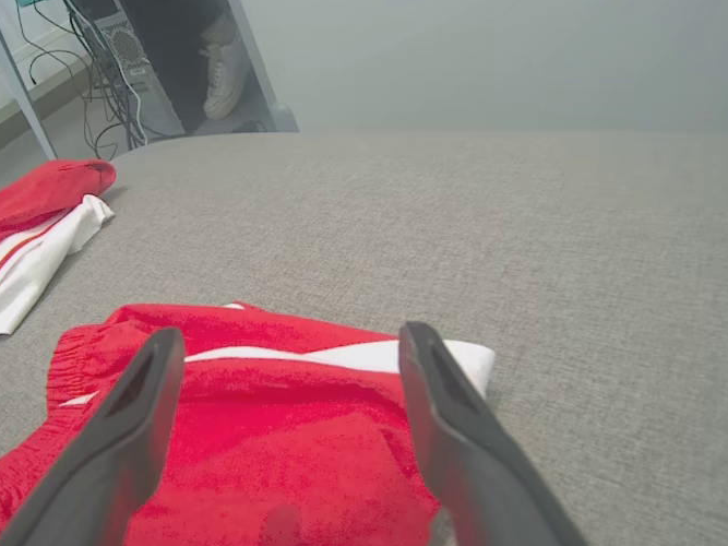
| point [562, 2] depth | 54.0 cm |
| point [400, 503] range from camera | 14.9 cm |
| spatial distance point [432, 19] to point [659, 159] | 39.3 cm |
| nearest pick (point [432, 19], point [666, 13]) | point [666, 13] |
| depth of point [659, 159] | 29.9 cm |
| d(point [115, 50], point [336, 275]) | 106.2 cm |
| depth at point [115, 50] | 107.4 cm |
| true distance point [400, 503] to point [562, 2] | 53.8 cm |
